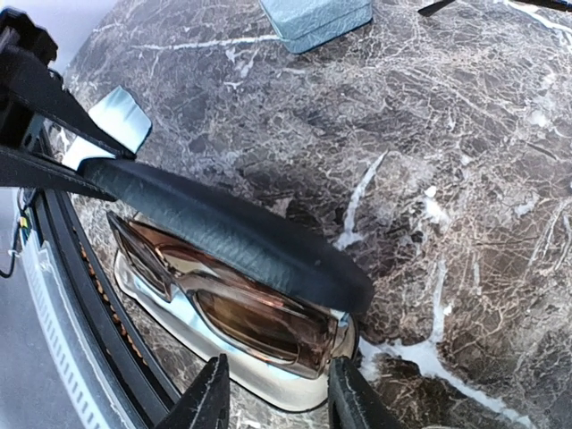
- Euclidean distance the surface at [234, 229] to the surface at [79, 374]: 23.8cm
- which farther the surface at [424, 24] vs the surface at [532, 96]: the surface at [424, 24]
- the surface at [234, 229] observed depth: 8.2cm
